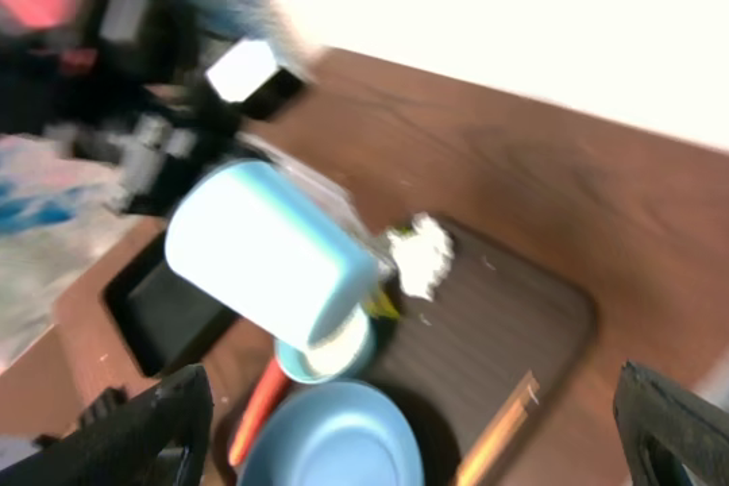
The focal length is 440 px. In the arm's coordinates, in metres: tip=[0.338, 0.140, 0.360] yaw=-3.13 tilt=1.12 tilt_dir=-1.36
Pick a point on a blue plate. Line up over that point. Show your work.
Blue plate: pixel (335, 439)
Going straight down, the gripper lands: below the picture
Offset right in the picture ≈ -0.236 m
Offset up in the picture ≈ 0.087 m
Picture right, in the arm's axes = (cos(yaw), sin(yaw)) = (cos(-3.13), sin(-3.13)) = (-1.000, -0.012)
Picture up, in the arm's axes = (-sin(yaw), cos(yaw)) = (0.012, -1.000)
Move = offset right × picture right + offset up × picture up = -0.236 × (-1.000, -0.012) + 0.087 × (0.012, -1.000) = (0.237, -0.084) m
Goal = tip + move = (0.338, 0.140) + (0.237, -0.084) = (0.575, 0.056) m
Length of the move = √(0.237² + (-0.084)²) = 0.251 m
Lined up before moving (within 0.02 m)? 0.251 ≥ 0.02, so no
